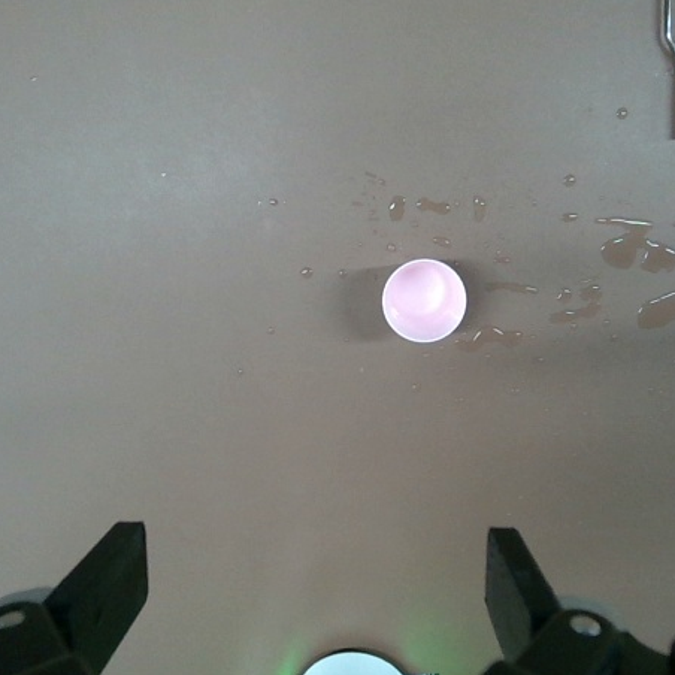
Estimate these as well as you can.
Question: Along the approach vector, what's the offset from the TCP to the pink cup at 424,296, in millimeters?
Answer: Roughly 417 mm ahead of the tips.

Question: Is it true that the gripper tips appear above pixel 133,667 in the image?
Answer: Yes.

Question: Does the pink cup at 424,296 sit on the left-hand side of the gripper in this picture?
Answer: no

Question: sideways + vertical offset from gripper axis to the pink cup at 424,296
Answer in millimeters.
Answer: Go 79 mm right and 70 mm up.

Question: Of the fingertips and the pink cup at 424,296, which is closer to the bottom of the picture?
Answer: The fingertips are nearer the bottom of the picture than the pink cup at 424,296.

